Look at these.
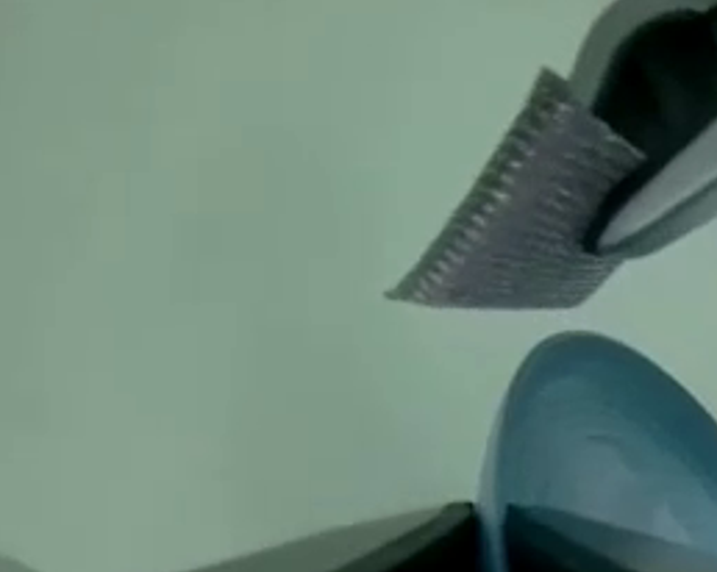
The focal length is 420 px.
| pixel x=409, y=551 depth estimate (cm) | 7.7 |
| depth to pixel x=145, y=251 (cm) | 46.1 |
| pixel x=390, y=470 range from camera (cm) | 46.1 |
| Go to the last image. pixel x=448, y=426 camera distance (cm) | 48.9 |
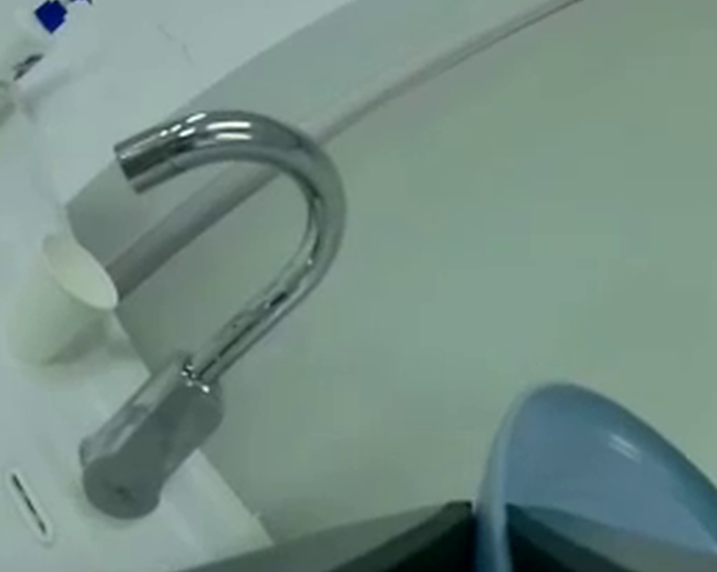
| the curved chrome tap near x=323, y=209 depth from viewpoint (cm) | 23.9 |
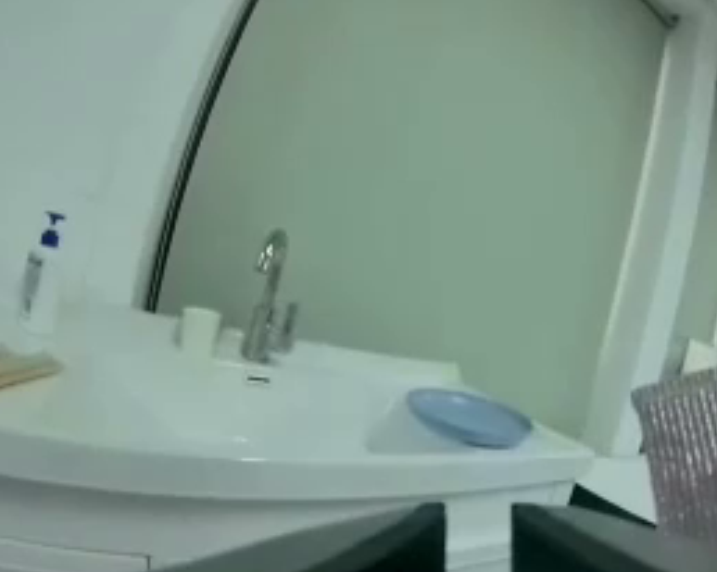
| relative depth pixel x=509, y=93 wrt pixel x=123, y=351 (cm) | 47.0 |
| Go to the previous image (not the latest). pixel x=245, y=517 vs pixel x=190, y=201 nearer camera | pixel x=245, y=517 |
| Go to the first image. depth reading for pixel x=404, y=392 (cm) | 48.8 |
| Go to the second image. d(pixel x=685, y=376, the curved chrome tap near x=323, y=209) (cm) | 46.7 |
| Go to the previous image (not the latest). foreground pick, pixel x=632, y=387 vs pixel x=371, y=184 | pixel x=632, y=387 |
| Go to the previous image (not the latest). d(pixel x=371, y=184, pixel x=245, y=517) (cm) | 38.7 |
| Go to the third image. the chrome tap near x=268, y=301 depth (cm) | 83.9 |
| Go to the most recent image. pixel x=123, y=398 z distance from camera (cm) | 58.2 |
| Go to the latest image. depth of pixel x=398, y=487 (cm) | 48.7 |
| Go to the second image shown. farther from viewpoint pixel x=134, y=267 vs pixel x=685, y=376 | pixel x=134, y=267 |
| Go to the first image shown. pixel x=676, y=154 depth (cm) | 10.4 |
